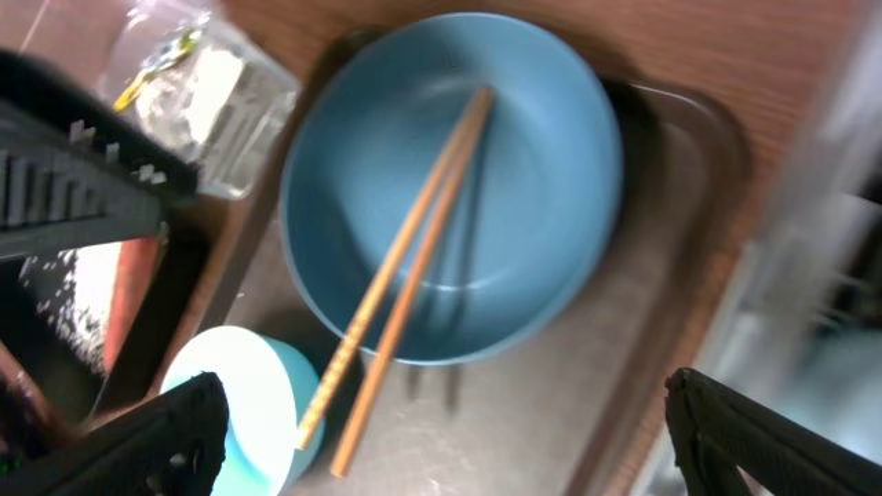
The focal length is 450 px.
### Quick one: lateral offset from the jaws to the light-blue cup at <234, 357>?
Left by 0.15 m

### Where does the chopstick at <347, 346> sit laterally compared with the fingertips?
Left by 0.05 m

### The light-blue cup at <234, 357>: still ahead of the fingertips after they advance 0.3 m in the direction they face?
No

